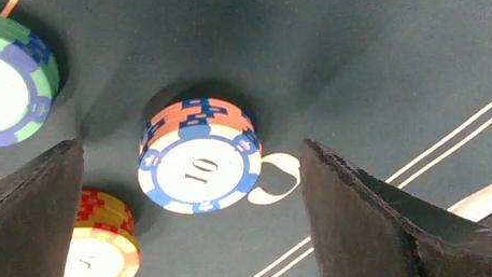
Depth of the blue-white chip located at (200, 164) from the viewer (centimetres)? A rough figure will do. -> Its depth is about 15 centimetres.
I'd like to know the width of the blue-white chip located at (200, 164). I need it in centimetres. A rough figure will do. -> The blue-white chip located at (200, 164): about 4 centimetres.
